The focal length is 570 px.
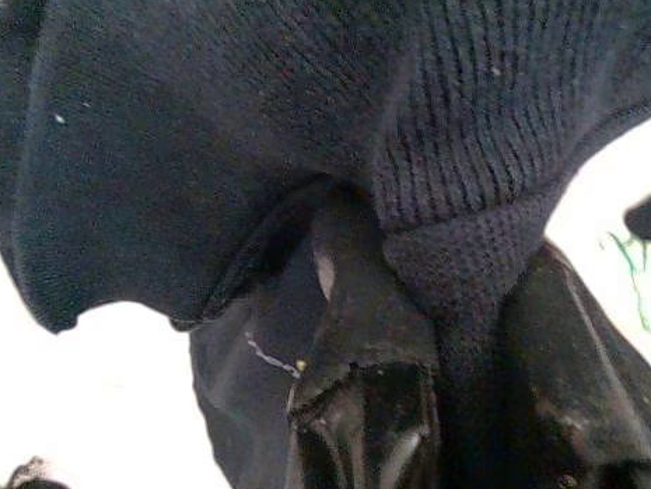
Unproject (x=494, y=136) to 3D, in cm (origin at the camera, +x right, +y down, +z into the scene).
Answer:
(1.8, -1.2, 6.0)

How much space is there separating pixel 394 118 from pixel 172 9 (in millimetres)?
35

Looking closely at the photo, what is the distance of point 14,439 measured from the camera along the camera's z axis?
0.65m

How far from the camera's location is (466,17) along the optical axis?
0.183 ft

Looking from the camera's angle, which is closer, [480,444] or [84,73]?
[480,444]

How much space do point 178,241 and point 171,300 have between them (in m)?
0.02

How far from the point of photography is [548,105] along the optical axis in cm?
5.9

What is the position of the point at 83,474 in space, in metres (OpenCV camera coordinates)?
(-0.274, 0.262, 0.663)

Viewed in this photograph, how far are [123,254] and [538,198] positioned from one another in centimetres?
10.9

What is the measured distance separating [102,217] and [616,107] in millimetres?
109

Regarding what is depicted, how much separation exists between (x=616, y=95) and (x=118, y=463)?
724mm

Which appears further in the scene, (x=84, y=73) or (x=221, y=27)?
(x=84, y=73)

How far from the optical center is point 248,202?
0.12 meters

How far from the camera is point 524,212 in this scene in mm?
62

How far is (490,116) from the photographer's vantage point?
0.195 feet

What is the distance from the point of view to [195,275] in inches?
5.65

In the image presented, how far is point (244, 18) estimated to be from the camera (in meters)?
0.07

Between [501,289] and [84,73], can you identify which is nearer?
[501,289]

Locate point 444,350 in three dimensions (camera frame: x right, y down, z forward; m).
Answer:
(0.014, 0.012, 0.063)

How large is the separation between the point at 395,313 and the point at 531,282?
1.6 centimetres

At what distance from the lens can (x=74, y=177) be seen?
4.77 inches
